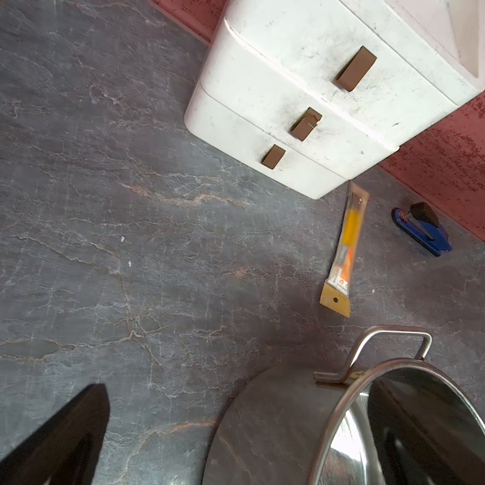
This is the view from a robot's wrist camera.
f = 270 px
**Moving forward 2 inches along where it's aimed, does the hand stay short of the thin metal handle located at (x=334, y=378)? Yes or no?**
Yes.

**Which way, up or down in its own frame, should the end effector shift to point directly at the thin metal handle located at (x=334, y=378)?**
down

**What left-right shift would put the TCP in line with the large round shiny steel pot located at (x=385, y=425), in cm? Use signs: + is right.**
4.7

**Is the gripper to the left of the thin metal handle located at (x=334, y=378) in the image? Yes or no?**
Yes.

